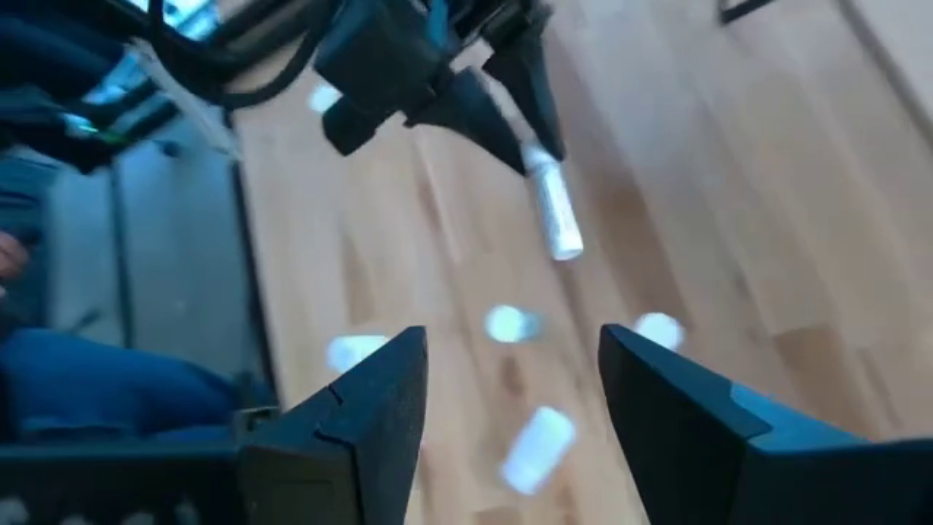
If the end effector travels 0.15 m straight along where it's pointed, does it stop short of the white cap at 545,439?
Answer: yes
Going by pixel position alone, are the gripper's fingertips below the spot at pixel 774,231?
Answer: yes
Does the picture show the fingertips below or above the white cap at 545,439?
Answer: above
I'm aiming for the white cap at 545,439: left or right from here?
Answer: right
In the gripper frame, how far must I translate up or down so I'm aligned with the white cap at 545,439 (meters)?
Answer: 0.204 down
